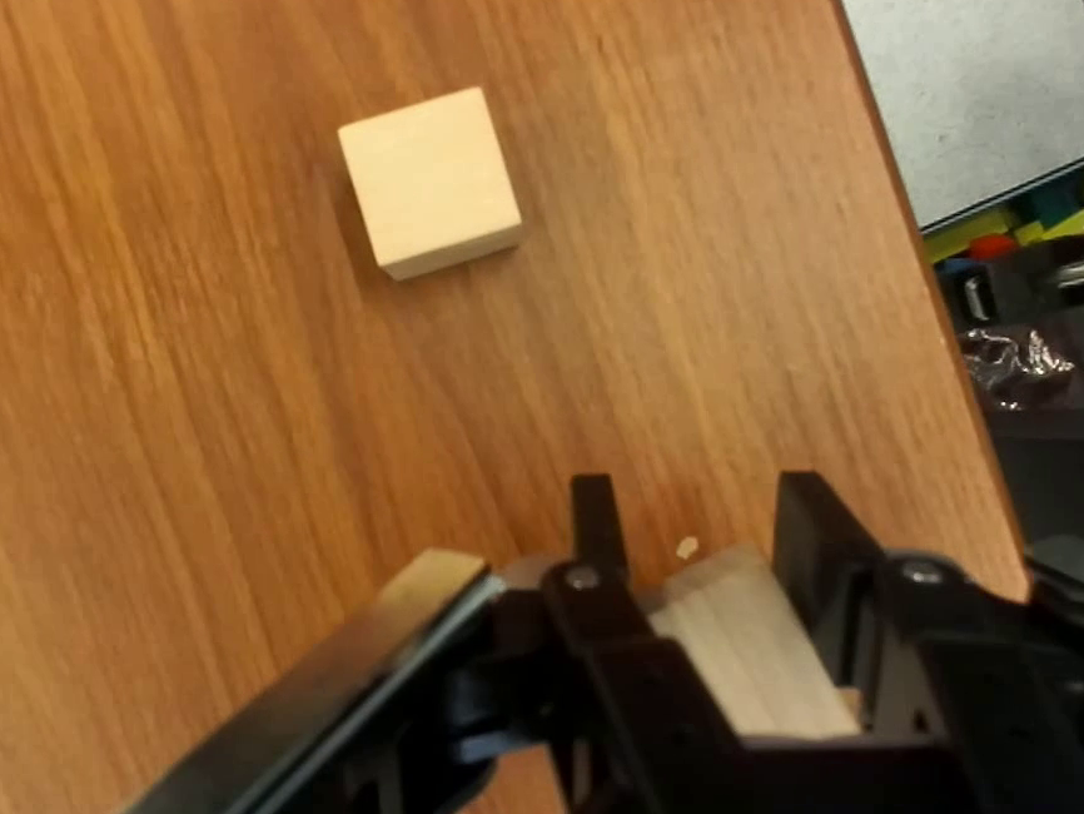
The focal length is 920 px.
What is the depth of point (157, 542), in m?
0.22
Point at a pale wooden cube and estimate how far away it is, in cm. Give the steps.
Location: (427, 180)
Edge pixels: (360, 207), (506, 162)
Apparent span = √((506 - 360)² + (207 - 162)²) = 153 px
True span ≈ 3.1 cm
Distance from the camera = focal length · true span / apparent span = 920 · 3.1 / 153 = 18.6 cm
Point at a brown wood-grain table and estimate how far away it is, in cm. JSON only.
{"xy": [127, 460], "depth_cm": 22.2}
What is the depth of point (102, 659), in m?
0.22
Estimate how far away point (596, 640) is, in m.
0.11
